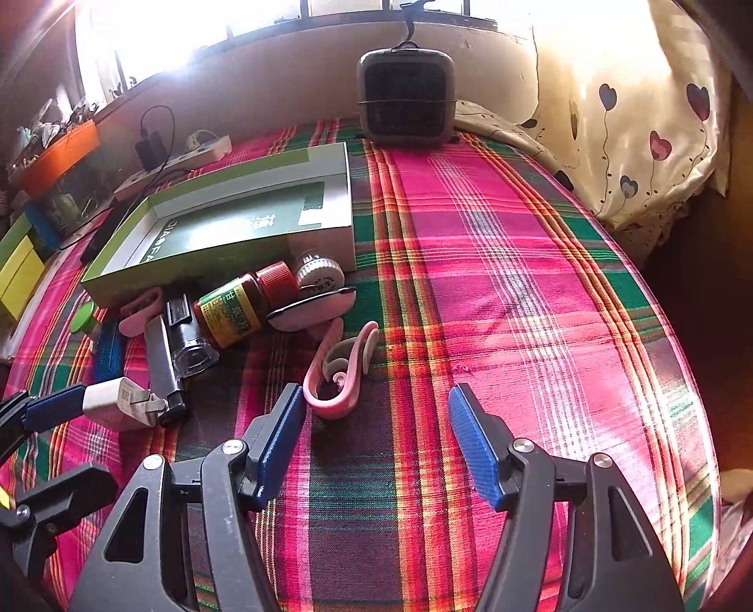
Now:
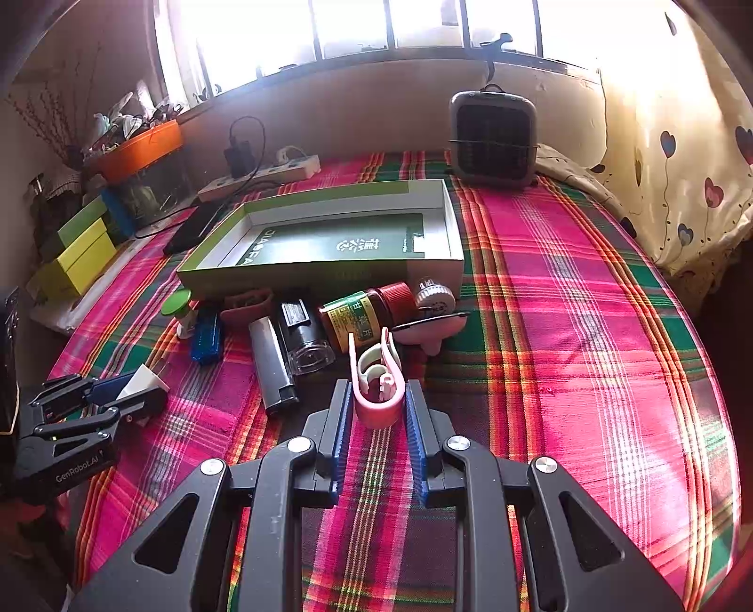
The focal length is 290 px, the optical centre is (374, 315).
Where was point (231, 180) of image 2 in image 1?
[144, 174]
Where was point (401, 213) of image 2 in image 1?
[301, 184]
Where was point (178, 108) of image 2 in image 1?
[93, 108]
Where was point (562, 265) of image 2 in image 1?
[482, 221]
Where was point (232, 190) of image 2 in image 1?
[144, 185]
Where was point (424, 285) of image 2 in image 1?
[305, 260]
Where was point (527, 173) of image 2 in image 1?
[445, 129]
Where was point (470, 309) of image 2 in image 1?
[366, 281]
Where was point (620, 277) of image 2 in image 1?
[553, 231]
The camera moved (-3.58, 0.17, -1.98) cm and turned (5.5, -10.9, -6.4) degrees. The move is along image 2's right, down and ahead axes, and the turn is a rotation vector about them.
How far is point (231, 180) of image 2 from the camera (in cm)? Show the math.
Same point in image 1: (144, 174)
Lens distortion: too large to triangulate
Depth ≈ 47.8 cm
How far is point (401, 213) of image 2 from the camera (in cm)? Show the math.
Same point in image 1: (301, 184)
Lens distortion: too large to triangulate
Depth ≈ 29.9 cm
